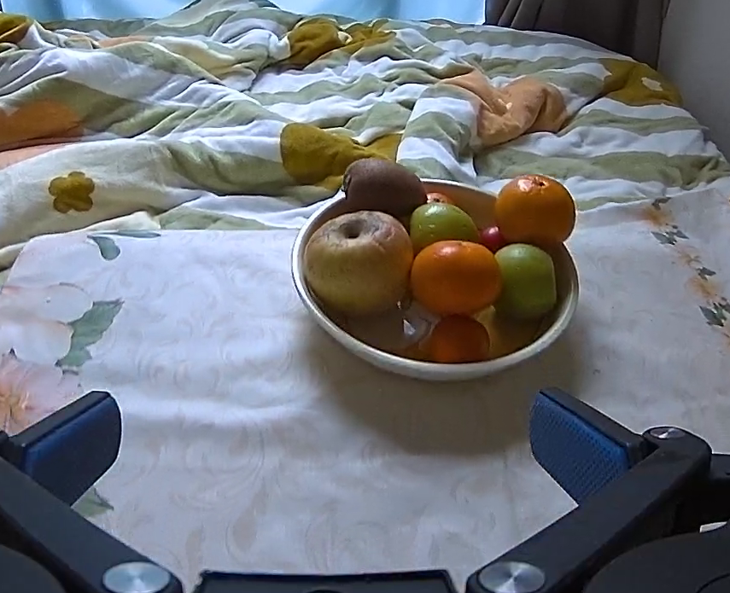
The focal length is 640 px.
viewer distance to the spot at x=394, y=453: 0.355 m.
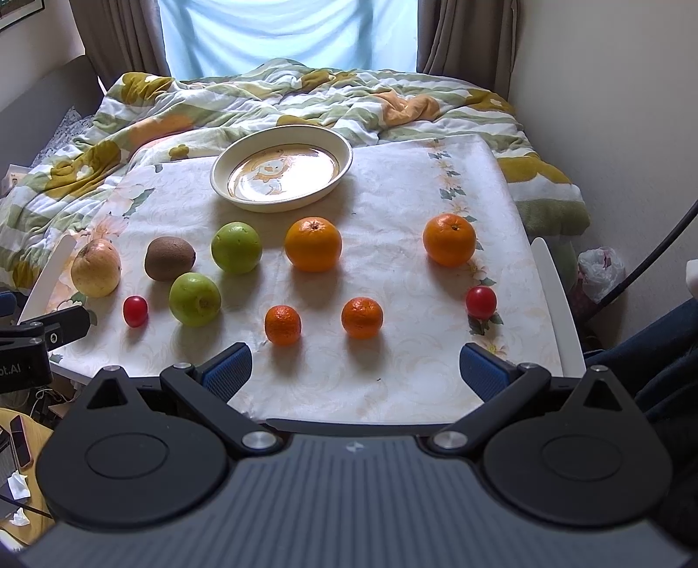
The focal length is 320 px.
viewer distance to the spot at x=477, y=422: 0.062 m.
